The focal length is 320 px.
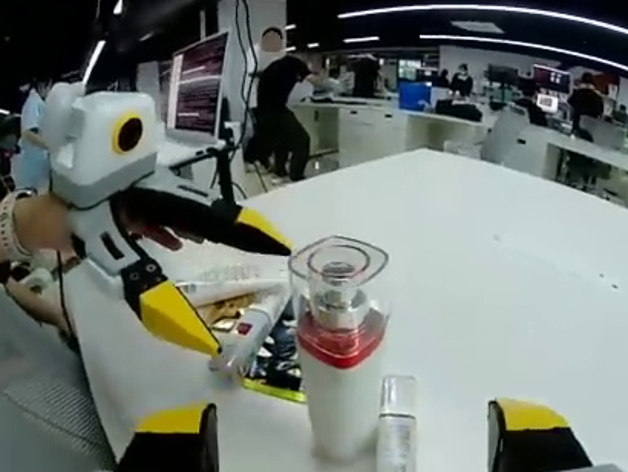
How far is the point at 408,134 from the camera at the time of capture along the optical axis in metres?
2.582

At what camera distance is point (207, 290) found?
37.0 centimetres

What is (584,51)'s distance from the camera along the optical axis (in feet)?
10.567

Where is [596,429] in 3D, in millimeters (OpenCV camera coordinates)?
(247, 170, 163)

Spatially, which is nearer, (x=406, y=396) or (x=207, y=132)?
(x=406, y=396)

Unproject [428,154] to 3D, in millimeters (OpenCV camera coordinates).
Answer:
(395, -296, 1068)

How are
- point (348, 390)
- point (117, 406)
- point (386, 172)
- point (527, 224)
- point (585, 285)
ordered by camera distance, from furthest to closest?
point (386, 172) > point (527, 224) > point (585, 285) > point (117, 406) > point (348, 390)

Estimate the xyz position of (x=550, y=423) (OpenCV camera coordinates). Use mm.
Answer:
(69, 55, 64)

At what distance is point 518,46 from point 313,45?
3661 mm

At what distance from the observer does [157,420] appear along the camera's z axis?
3.34 inches

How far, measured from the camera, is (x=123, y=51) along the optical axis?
28.31 inches

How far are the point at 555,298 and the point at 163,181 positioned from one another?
464mm

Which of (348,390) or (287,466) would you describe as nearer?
(348,390)

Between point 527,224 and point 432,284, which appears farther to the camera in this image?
point 527,224

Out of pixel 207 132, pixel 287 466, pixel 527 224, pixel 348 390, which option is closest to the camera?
pixel 348 390

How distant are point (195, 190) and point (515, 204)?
2.207 ft

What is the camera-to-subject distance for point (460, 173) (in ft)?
2.760

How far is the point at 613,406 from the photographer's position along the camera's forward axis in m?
0.176

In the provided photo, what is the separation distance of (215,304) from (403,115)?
2537 mm

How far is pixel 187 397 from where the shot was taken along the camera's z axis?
25.7 centimetres

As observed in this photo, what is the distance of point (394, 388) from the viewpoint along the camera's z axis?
0.225 metres

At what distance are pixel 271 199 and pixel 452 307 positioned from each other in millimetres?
464

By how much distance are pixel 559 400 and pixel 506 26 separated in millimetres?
6243
